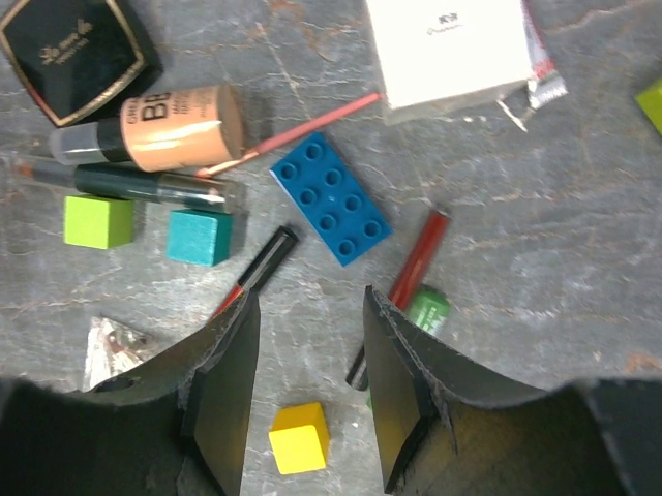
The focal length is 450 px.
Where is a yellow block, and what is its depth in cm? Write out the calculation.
Pixel: (297, 434)
Edge pixels: (271, 444), (328, 433)
Size in pixels = sqrt((328 - 271)**2 + (444 - 433)**2) = 58 px
True size ~ 3.1 cm
Distance = focal length * true size / size in pixels = 450 * 3.1 / 58 = 24.1 cm
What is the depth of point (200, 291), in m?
0.253
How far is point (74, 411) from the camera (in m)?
0.040
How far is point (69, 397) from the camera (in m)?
0.039
